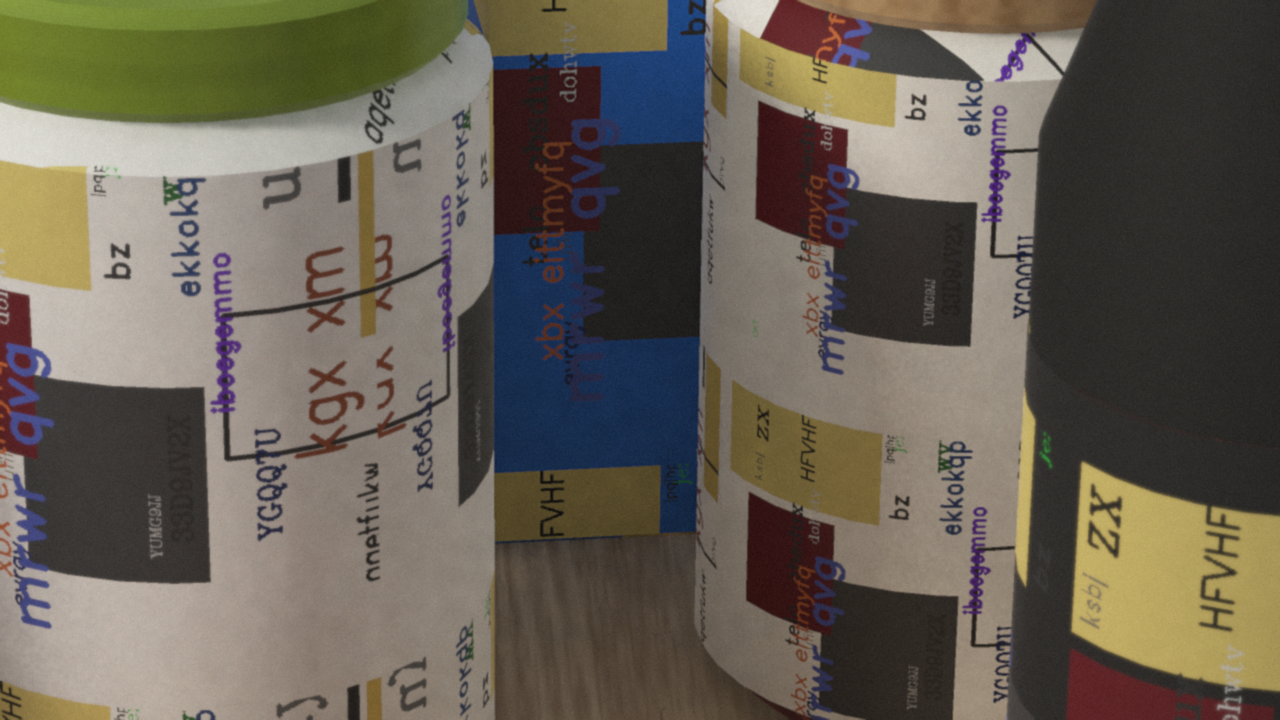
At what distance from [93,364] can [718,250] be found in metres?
0.111

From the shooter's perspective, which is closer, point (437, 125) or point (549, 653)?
point (437, 125)

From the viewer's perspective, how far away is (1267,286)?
1.484ft

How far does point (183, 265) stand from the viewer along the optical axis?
0.535 meters

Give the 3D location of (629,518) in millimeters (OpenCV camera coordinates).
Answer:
(-2, 25, 691)

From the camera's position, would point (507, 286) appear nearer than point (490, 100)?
No

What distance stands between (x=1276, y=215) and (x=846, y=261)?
150mm

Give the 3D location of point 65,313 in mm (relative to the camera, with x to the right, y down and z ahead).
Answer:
(-72, -6, 540)

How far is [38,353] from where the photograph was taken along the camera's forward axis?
0.544 metres

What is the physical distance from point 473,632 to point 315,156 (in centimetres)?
8.3

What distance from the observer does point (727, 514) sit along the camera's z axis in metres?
0.630

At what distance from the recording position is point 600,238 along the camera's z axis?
670mm

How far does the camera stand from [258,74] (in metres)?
0.530

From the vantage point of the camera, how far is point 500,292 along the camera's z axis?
671 millimetres

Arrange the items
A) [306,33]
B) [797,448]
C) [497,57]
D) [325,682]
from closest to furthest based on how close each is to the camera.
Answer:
[306,33]
[325,682]
[797,448]
[497,57]

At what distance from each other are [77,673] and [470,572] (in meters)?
0.056

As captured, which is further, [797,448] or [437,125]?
[797,448]

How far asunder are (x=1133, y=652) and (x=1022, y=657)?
0.022 m

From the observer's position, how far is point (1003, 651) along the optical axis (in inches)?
24.26

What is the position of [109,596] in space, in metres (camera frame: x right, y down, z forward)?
(-0.069, 0.031, 0.555)

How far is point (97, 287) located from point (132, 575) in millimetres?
40

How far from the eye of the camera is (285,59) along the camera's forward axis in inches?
20.91

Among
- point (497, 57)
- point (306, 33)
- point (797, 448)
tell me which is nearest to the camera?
point (306, 33)
